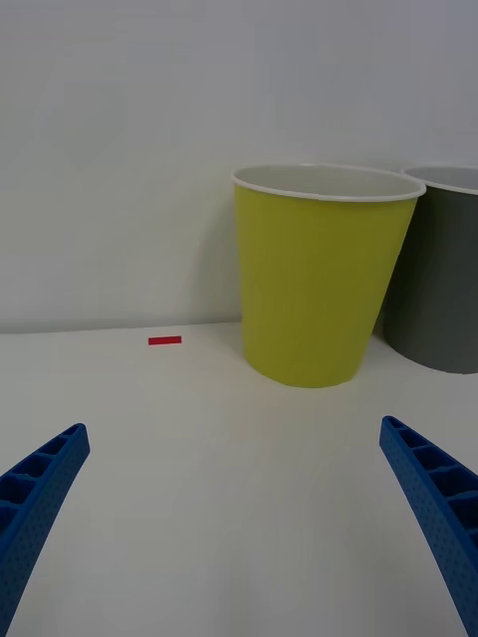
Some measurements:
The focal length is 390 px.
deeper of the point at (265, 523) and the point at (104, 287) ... The point at (104, 287)
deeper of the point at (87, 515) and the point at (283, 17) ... The point at (283, 17)
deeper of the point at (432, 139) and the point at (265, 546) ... The point at (432, 139)
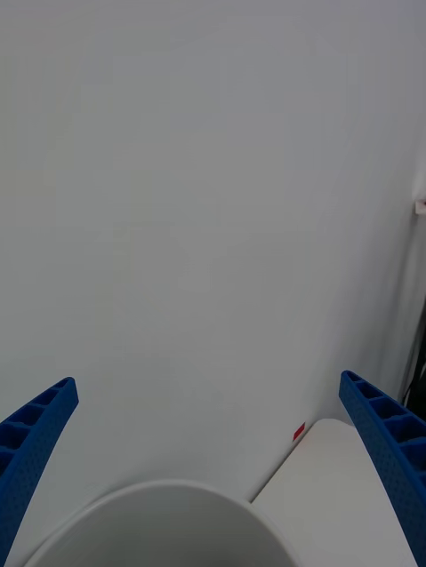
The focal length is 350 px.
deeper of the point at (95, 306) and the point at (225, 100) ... The point at (225, 100)
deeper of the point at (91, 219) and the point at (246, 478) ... The point at (246, 478)
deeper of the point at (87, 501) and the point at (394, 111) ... The point at (394, 111)
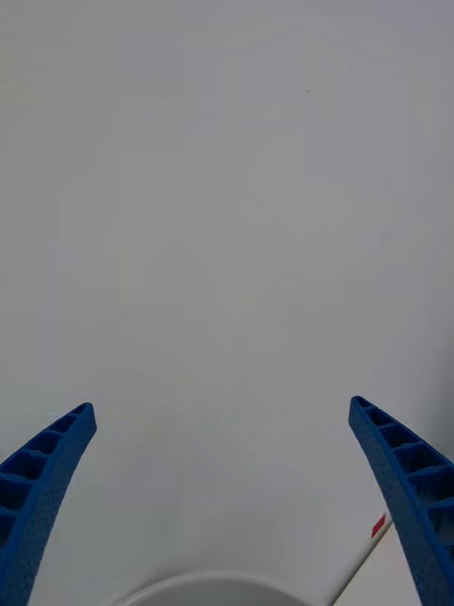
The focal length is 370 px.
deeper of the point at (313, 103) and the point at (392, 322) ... The point at (392, 322)
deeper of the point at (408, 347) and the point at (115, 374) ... The point at (408, 347)
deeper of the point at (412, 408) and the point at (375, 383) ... The point at (412, 408)
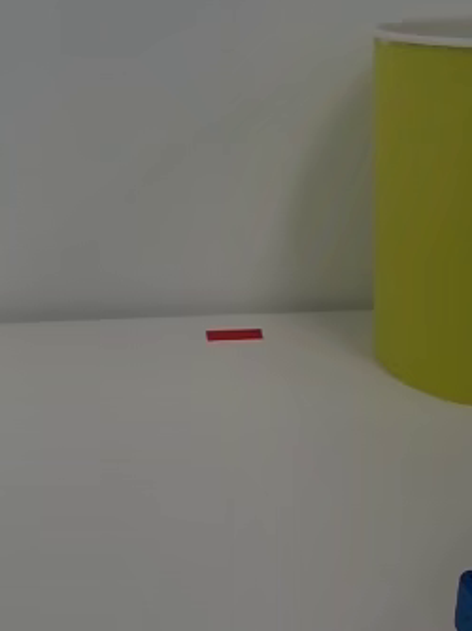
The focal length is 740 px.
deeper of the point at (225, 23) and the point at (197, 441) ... The point at (225, 23)
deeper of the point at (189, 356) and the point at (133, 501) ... The point at (189, 356)
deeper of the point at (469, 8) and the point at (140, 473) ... The point at (469, 8)
